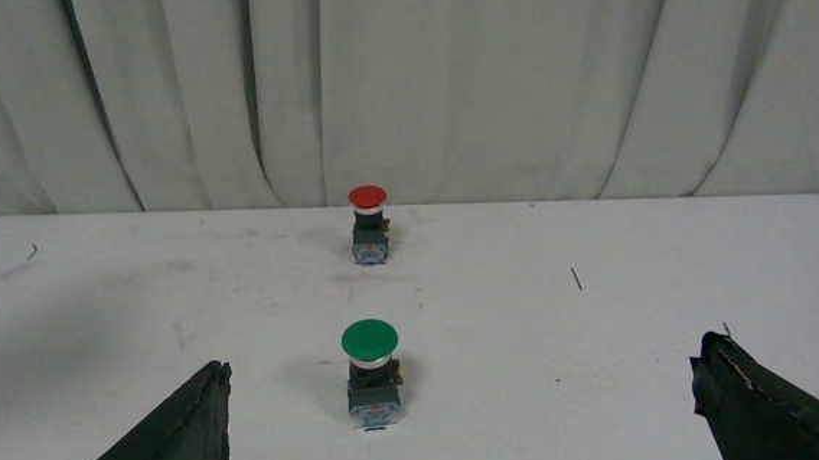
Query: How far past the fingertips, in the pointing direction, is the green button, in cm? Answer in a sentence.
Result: The approach-axis offset between the TCP and the green button is 24 cm.
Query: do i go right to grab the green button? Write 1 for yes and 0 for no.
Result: 0
